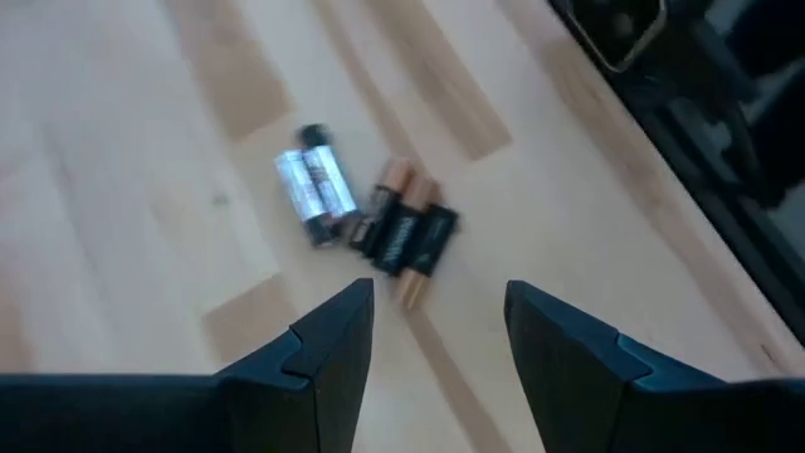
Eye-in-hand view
The silver battery at [320, 159] sits on which side of the fingers, left or right?
(A) right
(B) left
B
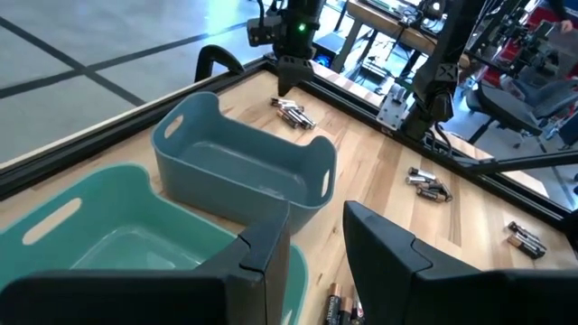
The black-and-copper cylindrical battery at [334, 301] sits on which side of the fingers, left or right?
(A) right
(B) left
A
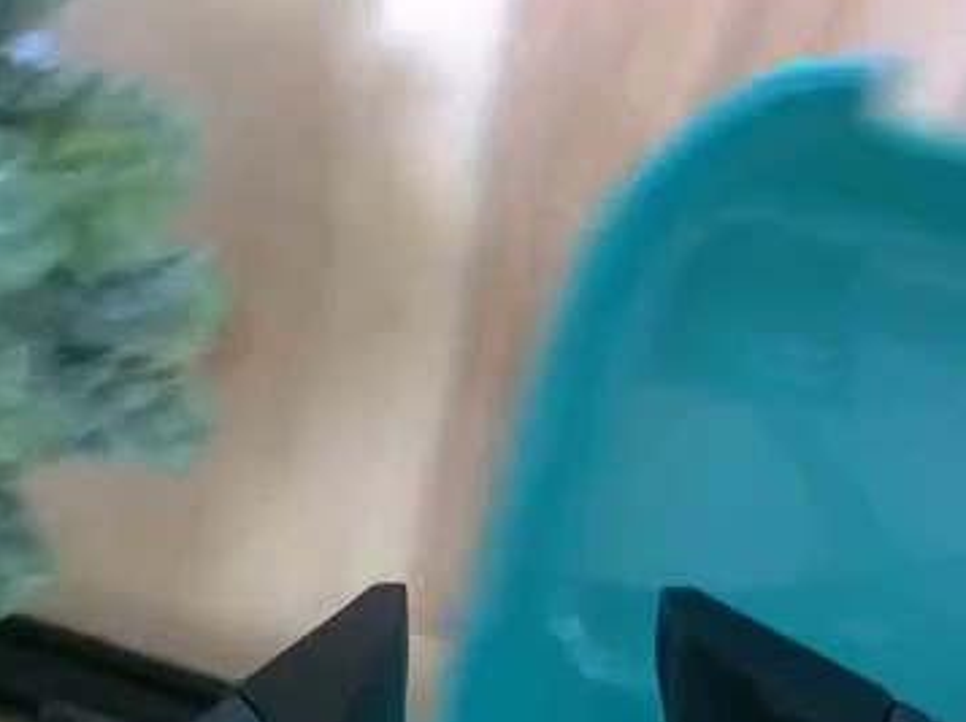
The teal bin at [921, 409] sits on which side of the fingers, left or right?
(A) right
(B) left
A
